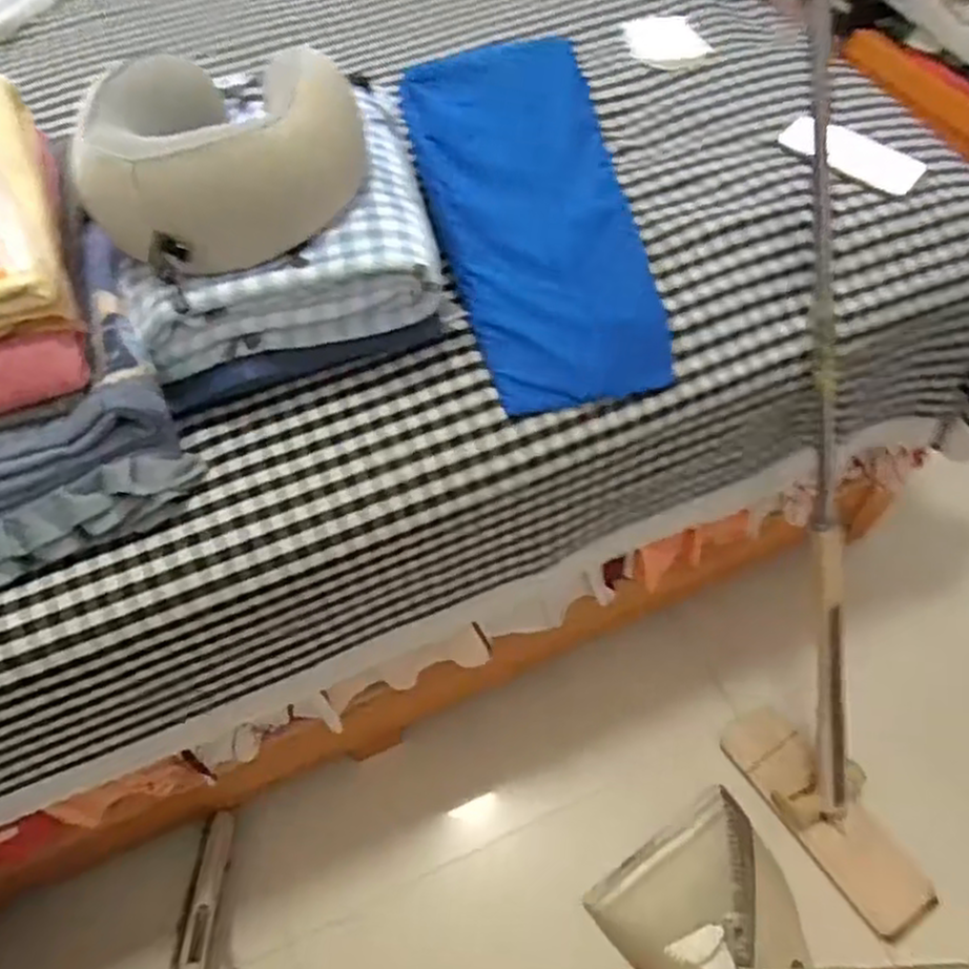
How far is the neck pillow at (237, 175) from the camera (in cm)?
75.9
